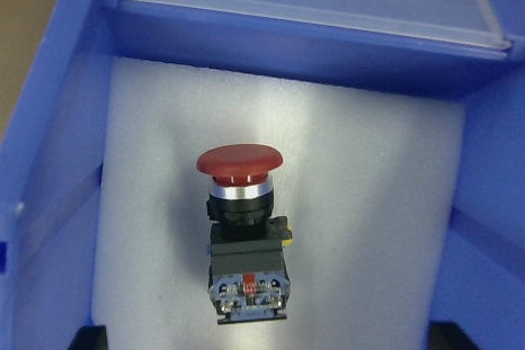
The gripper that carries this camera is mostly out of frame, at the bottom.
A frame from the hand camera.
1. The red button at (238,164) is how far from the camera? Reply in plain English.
The camera's distance to the red button at (238,164) comes out to 22.3 cm.
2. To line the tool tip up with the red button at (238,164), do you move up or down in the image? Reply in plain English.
In my own camera frame, to point at the red button at (238,164) I have to go up.
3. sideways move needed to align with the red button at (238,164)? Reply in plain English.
The TCP must translate sideways to align with the red button at (238,164), by 0.7 cm left.
